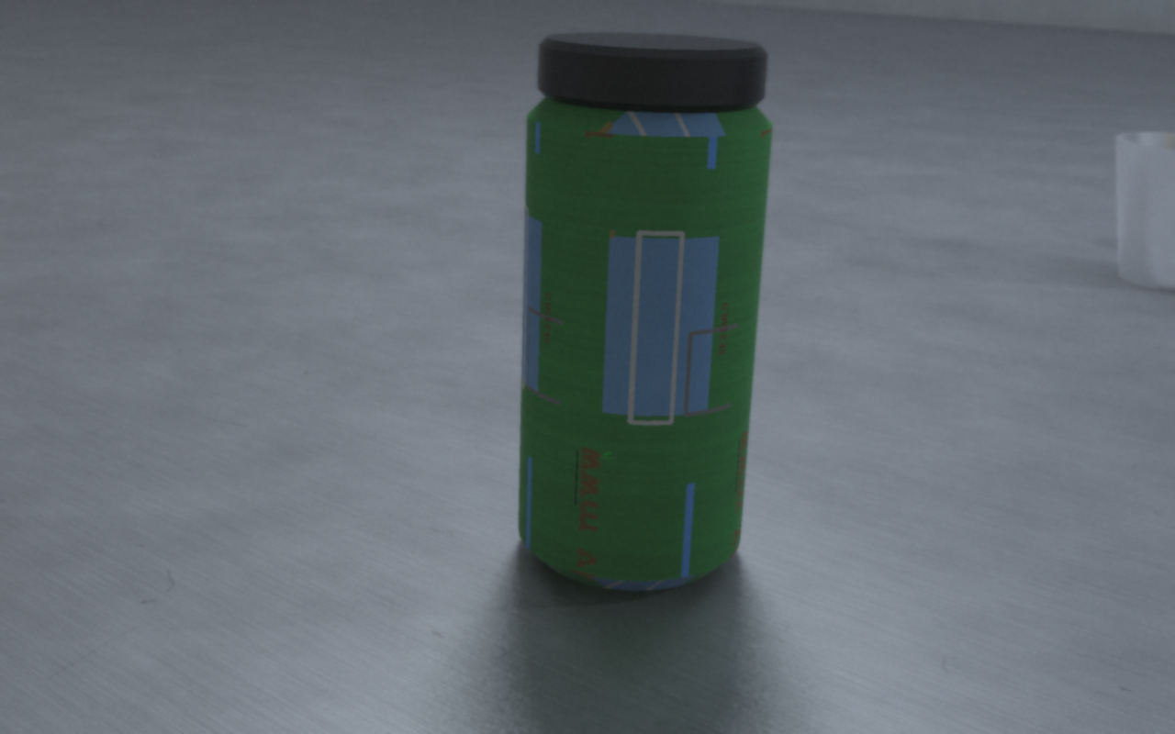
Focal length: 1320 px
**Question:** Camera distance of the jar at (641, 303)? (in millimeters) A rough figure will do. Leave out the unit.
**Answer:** 327

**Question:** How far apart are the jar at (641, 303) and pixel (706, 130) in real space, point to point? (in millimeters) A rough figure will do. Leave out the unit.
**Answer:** 45

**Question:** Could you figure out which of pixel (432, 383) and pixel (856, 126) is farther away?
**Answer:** pixel (856, 126)

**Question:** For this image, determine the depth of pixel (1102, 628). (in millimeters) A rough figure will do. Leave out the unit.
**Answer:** 348

